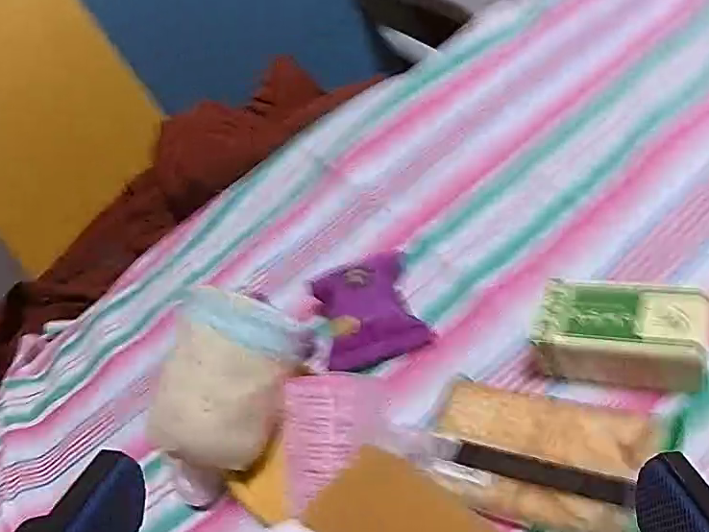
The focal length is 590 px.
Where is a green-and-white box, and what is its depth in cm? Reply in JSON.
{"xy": [596, 329], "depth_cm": 22.4}
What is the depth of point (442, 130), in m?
0.409
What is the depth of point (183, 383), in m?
0.229
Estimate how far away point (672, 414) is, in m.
0.198
